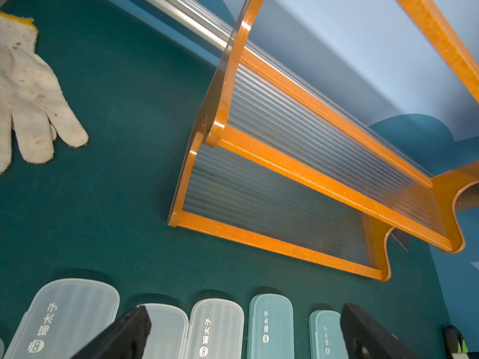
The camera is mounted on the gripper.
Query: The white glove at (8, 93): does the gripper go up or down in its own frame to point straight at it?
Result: up
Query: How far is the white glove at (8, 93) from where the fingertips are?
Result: 13.7 inches
